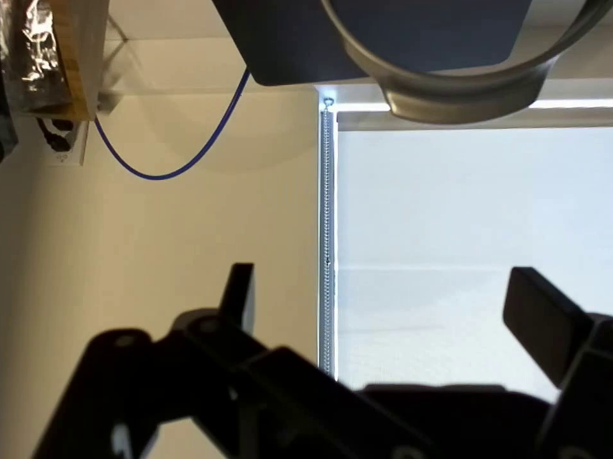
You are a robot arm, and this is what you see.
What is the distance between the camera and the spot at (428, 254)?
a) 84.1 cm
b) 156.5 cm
a
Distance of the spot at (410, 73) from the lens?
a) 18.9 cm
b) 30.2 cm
a
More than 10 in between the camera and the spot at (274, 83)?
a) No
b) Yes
b
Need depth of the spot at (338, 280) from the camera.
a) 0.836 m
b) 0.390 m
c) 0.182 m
a
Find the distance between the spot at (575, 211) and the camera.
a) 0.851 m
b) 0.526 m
a
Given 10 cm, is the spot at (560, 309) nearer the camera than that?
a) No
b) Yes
a
